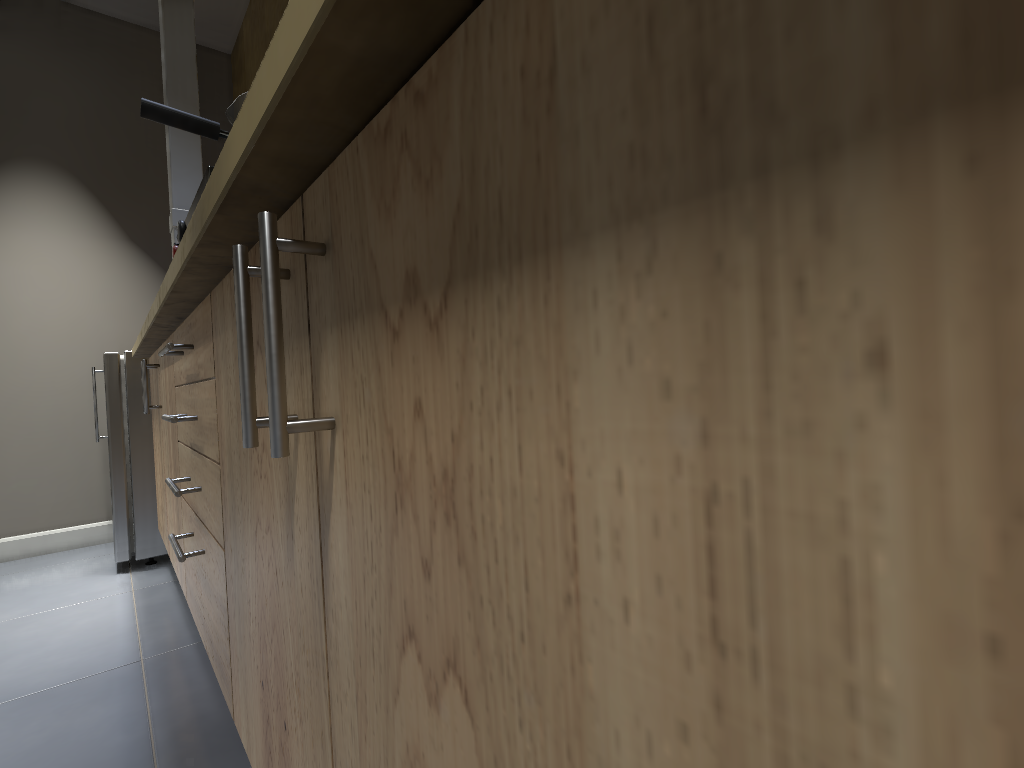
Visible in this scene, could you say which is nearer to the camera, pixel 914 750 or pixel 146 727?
pixel 914 750

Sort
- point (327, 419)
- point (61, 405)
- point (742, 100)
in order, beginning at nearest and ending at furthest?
point (742, 100) < point (327, 419) < point (61, 405)

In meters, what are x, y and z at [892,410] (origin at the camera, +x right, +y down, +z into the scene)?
(0.080, 0.006, 0.107)

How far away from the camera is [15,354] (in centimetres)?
219.9

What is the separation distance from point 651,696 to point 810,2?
0.630ft

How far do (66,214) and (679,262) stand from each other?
3094 millimetres

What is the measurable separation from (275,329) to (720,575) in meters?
0.31

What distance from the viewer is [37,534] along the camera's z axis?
2.22 metres

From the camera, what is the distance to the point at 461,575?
0.804 feet

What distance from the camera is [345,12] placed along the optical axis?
0.725 feet

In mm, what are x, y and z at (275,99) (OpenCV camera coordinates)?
(-131, -158, 282)

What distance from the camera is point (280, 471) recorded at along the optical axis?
50.1cm

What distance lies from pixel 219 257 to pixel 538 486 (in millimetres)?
571

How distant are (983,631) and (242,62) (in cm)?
329.9

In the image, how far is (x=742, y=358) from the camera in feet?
0.43

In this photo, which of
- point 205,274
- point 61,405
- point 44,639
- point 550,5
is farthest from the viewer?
point 61,405

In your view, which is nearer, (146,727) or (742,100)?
(742,100)

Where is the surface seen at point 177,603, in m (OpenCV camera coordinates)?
(-1.071, 0.703, 1.627)

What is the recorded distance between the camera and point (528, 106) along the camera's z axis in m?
0.19

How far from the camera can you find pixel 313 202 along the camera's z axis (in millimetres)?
389

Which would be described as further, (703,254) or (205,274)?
(205,274)

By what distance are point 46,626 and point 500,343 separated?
79.82 inches

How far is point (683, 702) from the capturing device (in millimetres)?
151
